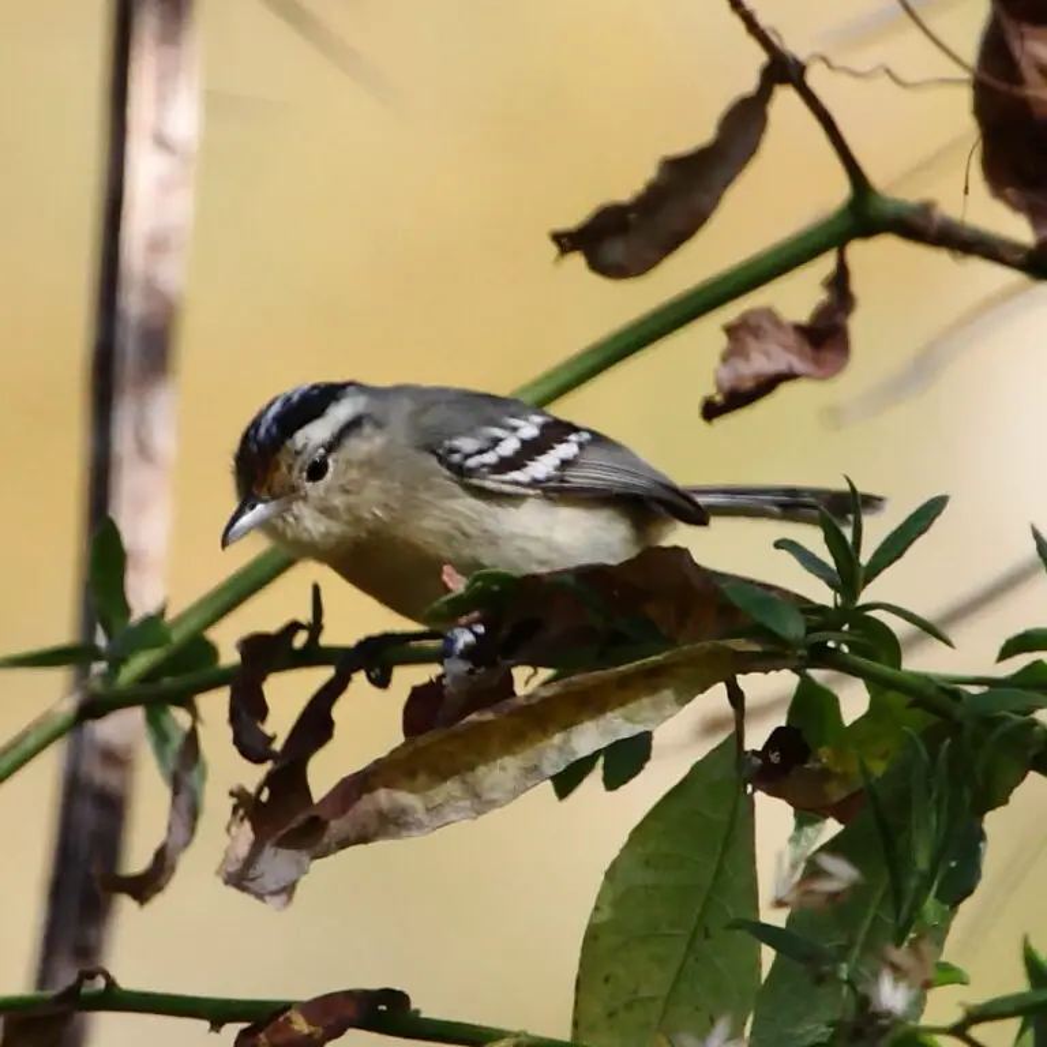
Is the spot at pixel (147, 477) or the small bird at pixel (462, 491) the nearer one?
A: the small bird at pixel (462, 491)
B: the spot at pixel (147, 477)
Answer: B
camera to the spot at pixel (30, 795) distance pls
A: 24.6 centimetres
B: 49.3 centimetres
Answer: B
Tell me the distance from the camera to the spot at pixel (657, 201).
A: 140.7 centimetres
B: 49.1 centimetres
C: 83.1 centimetres
D: 29.0 centimetres
Answer: D
What distance separates the small bird at pixel (462, 491) from the spot at pixel (147, 477)?
A: 7.4 centimetres
B: 3.6 centimetres
Answer: A
